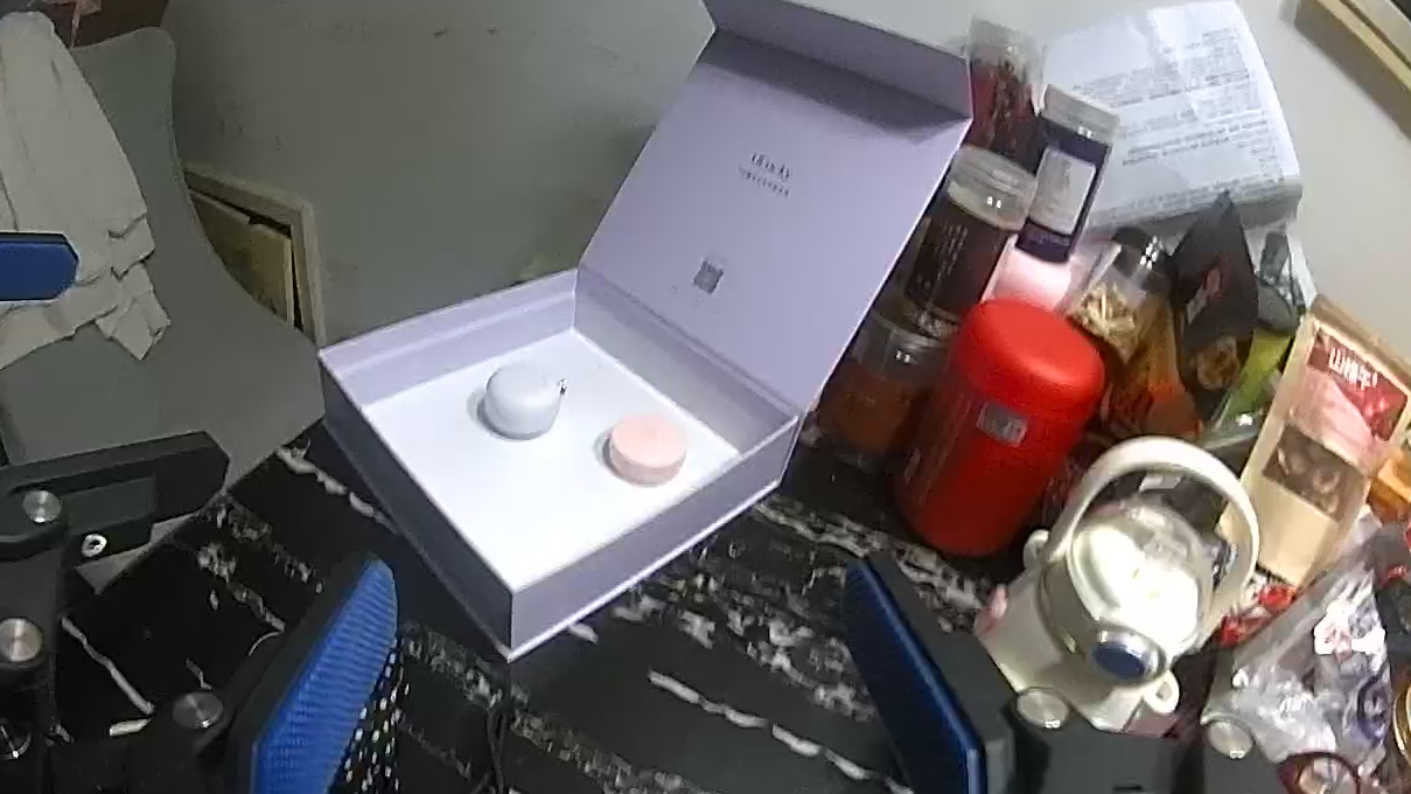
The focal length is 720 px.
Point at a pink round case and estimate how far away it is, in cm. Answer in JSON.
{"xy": [648, 446], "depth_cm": 46.3}
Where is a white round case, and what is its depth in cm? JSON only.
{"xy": [522, 399], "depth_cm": 46.8}
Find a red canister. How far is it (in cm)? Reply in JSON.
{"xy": [998, 426], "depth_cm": 38.3}
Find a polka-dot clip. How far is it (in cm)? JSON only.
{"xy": [379, 730], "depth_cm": 28.2}
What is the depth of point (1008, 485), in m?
0.396
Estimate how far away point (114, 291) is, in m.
0.801
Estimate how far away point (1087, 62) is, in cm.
42.6
